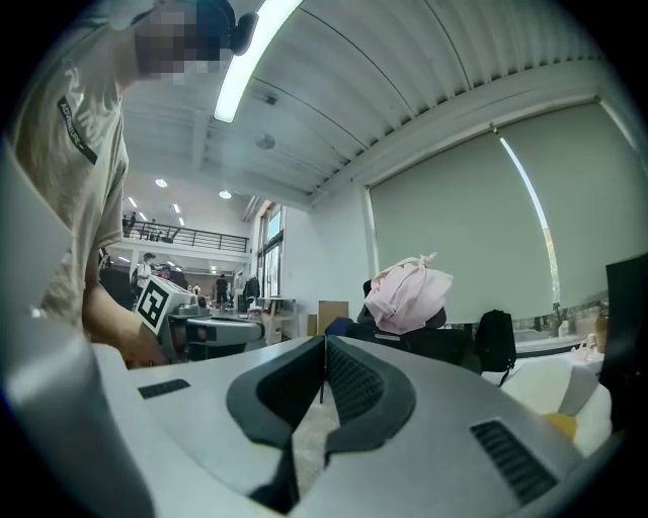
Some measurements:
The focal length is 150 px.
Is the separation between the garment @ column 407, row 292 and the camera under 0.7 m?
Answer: Yes
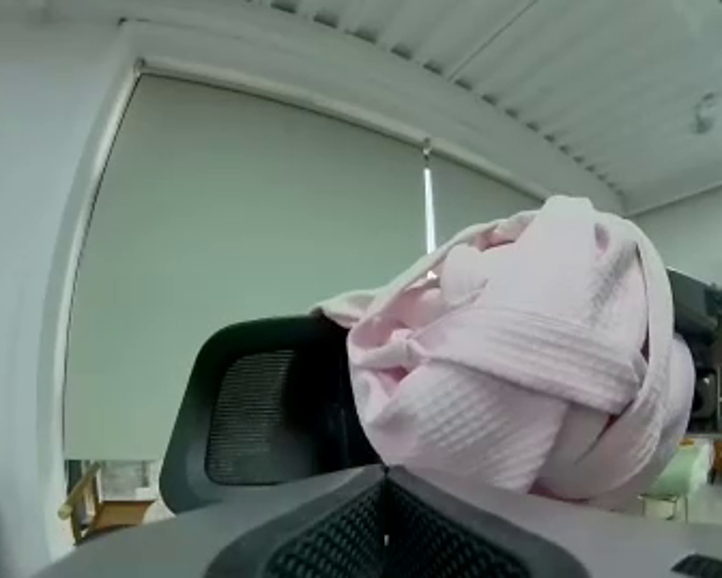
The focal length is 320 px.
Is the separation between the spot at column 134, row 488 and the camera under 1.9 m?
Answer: Yes
